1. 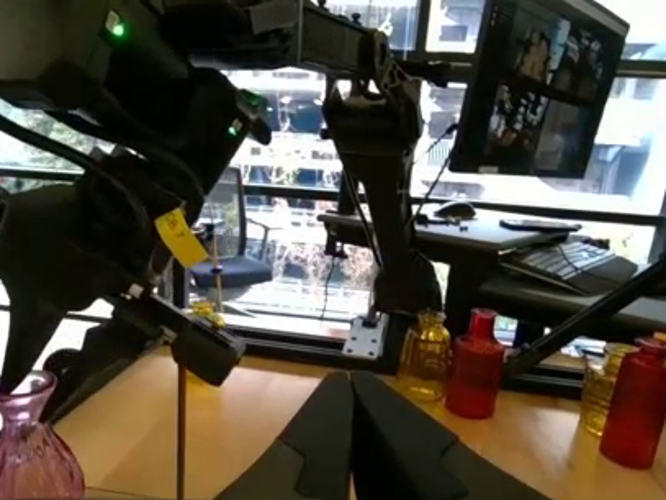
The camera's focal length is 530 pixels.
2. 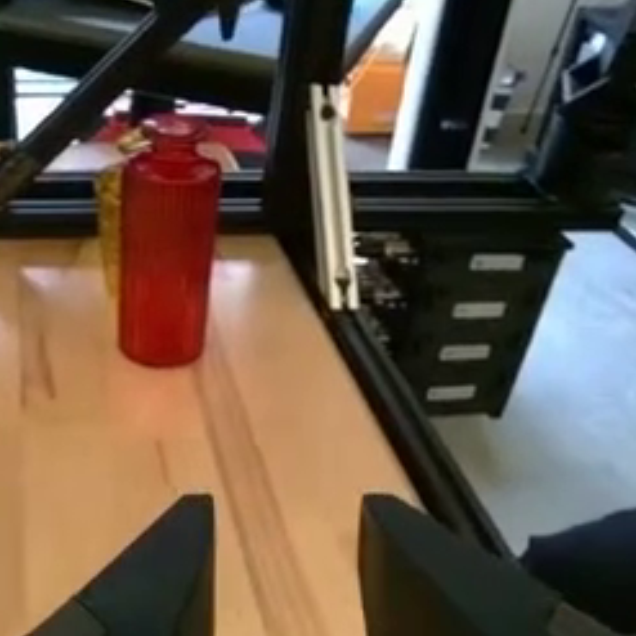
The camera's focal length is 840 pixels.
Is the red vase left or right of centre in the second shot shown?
left

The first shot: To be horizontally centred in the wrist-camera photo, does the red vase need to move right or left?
left

